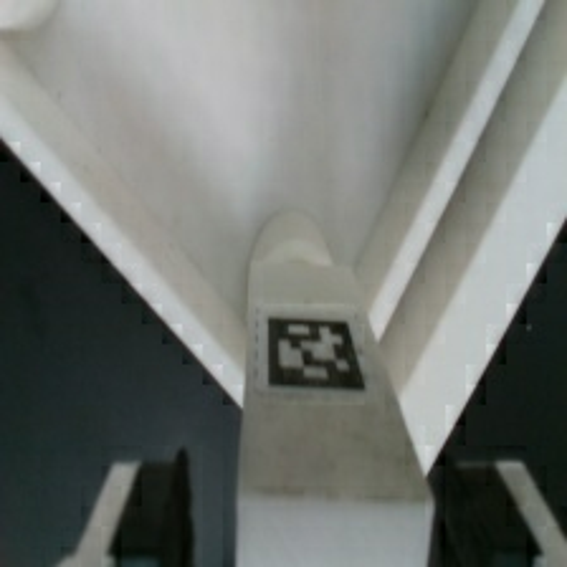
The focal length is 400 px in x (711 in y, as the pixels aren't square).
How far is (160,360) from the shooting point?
165 mm

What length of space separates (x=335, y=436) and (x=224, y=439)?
113 millimetres

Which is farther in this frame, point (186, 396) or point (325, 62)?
point (186, 396)

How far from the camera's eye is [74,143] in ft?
0.449

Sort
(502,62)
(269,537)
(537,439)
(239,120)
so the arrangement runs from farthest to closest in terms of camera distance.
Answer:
(537,439), (239,120), (502,62), (269,537)

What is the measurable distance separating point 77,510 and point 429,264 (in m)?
0.158

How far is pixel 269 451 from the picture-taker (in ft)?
0.218

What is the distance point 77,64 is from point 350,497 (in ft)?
0.432

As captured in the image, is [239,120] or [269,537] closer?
[269,537]

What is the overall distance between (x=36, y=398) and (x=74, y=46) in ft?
0.268

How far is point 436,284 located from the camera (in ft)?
0.486

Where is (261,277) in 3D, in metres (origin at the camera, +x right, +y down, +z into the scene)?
(-0.007, 0.000, 0.113)

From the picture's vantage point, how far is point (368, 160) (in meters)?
0.156

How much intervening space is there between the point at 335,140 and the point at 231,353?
0.060m

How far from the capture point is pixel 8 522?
0.173m

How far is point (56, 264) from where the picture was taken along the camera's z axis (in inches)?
6.11

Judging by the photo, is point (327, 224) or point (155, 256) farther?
point (327, 224)

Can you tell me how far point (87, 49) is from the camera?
141 mm

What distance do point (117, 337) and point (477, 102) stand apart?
0.467 feet

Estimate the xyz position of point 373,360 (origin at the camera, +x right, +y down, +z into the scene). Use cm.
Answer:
(1.9, 1.0, 8.8)

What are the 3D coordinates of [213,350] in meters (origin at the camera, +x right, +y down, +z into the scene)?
(-0.025, 0.014, 0.135)

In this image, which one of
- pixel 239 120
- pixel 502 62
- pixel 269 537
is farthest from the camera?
pixel 239 120

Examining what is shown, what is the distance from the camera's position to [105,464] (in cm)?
17.1
